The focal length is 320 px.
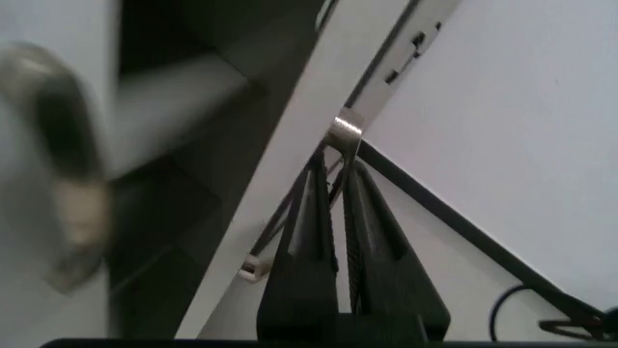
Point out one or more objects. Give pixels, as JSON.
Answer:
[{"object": "metal door handle", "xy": [346, 130]}]

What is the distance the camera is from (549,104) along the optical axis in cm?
66.1

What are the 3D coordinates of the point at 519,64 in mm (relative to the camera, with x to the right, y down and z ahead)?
(448, -238, 648)

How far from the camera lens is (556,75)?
63.8cm

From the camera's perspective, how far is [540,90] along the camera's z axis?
0.656 m

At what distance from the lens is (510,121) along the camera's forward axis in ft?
2.303

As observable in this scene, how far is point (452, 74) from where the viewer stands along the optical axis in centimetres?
70.5

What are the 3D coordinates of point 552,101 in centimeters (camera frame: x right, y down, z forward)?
(52.5, -16.4, 65.7)

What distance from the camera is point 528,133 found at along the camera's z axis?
69.8 centimetres

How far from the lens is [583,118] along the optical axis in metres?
0.647

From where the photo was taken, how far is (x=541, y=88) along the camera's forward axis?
0.653 meters
